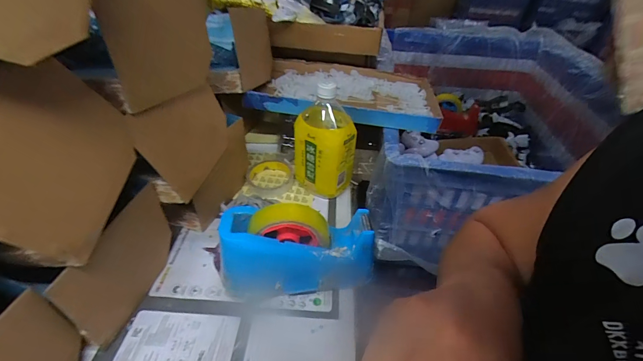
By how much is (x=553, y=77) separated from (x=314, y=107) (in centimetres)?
103.8

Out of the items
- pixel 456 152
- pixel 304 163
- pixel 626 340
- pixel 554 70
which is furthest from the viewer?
pixel 554 70

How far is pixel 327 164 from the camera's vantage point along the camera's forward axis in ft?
1.641

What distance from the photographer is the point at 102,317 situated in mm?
350

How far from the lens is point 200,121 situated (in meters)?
0.442

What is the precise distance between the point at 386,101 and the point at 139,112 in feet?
1.540

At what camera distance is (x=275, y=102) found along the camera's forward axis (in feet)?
1.803

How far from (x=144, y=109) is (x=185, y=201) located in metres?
0.123

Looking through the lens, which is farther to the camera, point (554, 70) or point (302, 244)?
point (554, 70)

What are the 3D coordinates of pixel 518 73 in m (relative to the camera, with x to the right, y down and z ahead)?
(0.755, -0.411, 1.163)

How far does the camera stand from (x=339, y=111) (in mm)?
506

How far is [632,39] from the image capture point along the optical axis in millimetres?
388

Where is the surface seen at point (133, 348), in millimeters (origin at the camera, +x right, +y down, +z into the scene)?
(-219, 195, 353)

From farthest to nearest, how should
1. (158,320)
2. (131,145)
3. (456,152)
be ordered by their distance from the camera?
(456,152) → (158,320) → (131,145)

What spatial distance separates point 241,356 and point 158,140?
276 mm

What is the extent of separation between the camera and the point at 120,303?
0.372m

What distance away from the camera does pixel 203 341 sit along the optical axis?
36.0 cm

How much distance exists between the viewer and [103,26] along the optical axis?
0.287m

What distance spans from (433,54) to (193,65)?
102.1cm

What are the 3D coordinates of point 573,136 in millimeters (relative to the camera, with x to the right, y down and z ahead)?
(751, -132, 904)

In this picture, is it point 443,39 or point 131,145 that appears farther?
point 443,39

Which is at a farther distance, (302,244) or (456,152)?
(456,152)

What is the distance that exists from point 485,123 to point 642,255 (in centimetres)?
106.1
